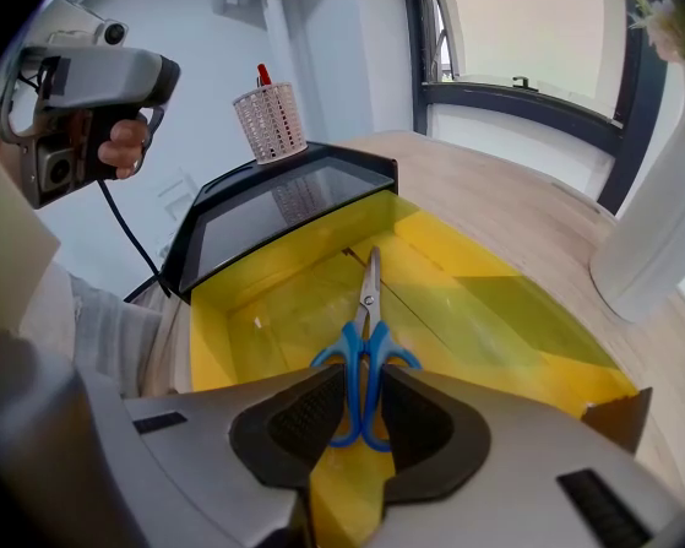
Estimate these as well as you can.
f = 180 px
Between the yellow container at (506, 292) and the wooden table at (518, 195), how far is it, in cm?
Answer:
approximately 24.6 centimeters
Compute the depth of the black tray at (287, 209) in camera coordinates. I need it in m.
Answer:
approximately 0.160 meters
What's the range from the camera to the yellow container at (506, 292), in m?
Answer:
approximately 0.096 meters
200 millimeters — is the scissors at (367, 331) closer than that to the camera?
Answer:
yep
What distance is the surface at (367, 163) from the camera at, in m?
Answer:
approximately 0.174 meters
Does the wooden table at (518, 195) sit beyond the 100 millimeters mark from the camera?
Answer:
yep
